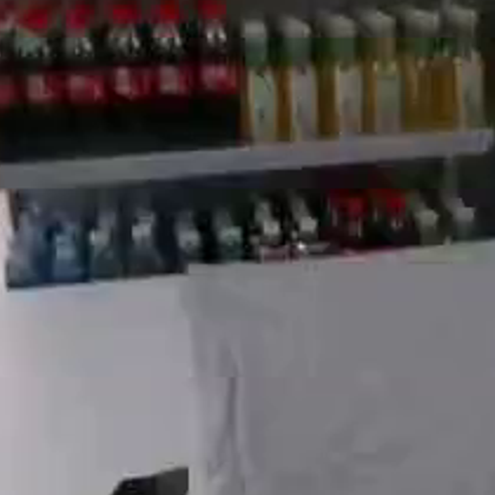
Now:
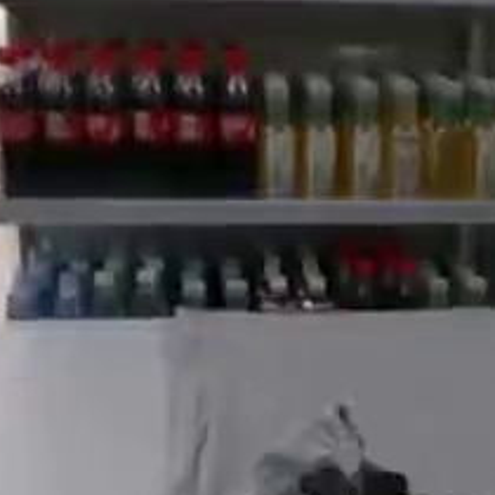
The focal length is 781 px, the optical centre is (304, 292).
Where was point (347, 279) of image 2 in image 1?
[338, 219]
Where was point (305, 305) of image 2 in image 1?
[298, 248]
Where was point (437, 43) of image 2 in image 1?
out of view
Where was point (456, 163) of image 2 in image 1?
[437, 96]
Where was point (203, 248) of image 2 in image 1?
[194, 199]
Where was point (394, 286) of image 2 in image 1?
[384, 222]
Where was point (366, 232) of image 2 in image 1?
[352, 170]
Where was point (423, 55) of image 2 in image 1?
out of view
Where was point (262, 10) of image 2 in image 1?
out of view
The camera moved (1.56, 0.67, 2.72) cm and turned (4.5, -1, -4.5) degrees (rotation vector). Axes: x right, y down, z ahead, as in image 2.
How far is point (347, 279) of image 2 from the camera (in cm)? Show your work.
Match in image 1: (338, 219)
Lens distortion: small
Without the rotation = (338, 219) rotated by (-4.5, 1, 4.5) degrees = (355, 284)
Shift in x = 355 − 347 = 8 px, too small to triangulate
Depth ≈ 138.6 cm
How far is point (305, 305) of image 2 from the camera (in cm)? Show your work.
Match in image 1: (298, 248)
Lens distortion: small
Without the rotation = (298, 248) rotated by (-4.5, 1, 4.5) degrees = (313, 310)
Shift in x = 313 − 305 = 8 px, too small to triangulate
Depth ≈ 136.8 cm
